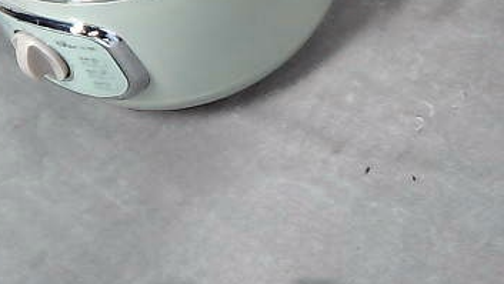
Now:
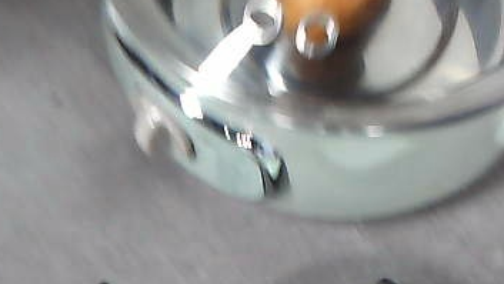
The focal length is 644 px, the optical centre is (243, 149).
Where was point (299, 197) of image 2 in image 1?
[159, 78]
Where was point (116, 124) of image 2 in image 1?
[36, 99]
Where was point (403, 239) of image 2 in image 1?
[273, 108]
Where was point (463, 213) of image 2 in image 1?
[315, 76]
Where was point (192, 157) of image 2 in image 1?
[67, 69]
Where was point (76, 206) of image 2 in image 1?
[15, 165]
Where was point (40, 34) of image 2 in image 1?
out of view
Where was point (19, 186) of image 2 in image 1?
out of view
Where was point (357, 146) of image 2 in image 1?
out of view
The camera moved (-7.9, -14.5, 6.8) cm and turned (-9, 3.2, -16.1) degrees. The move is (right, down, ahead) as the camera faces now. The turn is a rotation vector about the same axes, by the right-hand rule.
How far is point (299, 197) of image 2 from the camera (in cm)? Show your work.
In image 1: (159, 78)
Lens distortion: small
Without the rotation = (159, 78) rotated by (9, -3.2, 16.1) degrees = (158, -54)
Shift in y = -54 - 197 = -251 px
Pixels from centre = -54 - 149 = -203 px
Depth = (focal length * move down - pixels from centre * move ahead) / shift = (644 * (-14.5) - (-203) * 6.8) / (-251) = (-9338 - (-1380.4)) / (-251) = -7957.6 / (-251) = 31.7 cm
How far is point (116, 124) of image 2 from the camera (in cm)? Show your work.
In image 1: (36, 99)
Lens distortion: small
Without the rotation = (36, 99) rotated by (9, -3.2, 16.1) degrees = (26, -70)
Shift in y = -70 - 124 = -194 px
Pixels from centre = -70 - 149 = -219 px
Depth = (focal length * move down - pixels from centre * move ahead) / shift = (644 * (-14.5) - (-219) * 6.8) / (-194) = (-9338 - (-1489.2)) / (-194) = -7848.8 / (-194) = 40.5 cm
